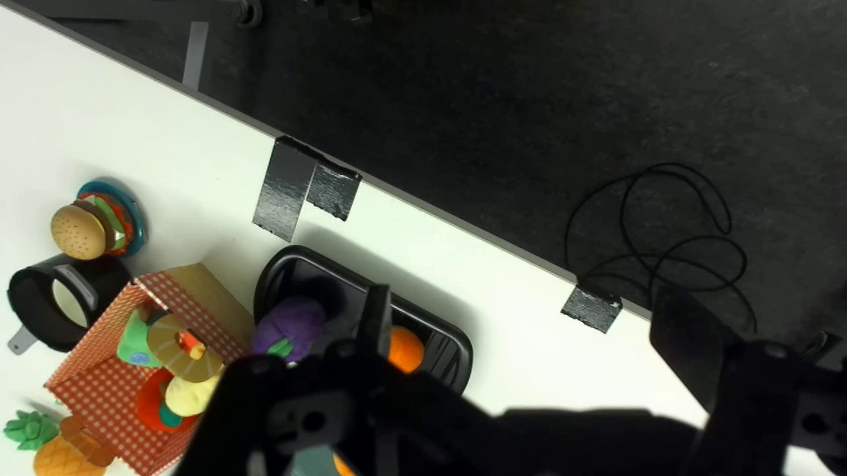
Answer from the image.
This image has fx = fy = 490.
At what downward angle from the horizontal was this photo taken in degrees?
63 degrees.
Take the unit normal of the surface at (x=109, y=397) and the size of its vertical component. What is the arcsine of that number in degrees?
11 degrees.
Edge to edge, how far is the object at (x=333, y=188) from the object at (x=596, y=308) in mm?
240 mm.
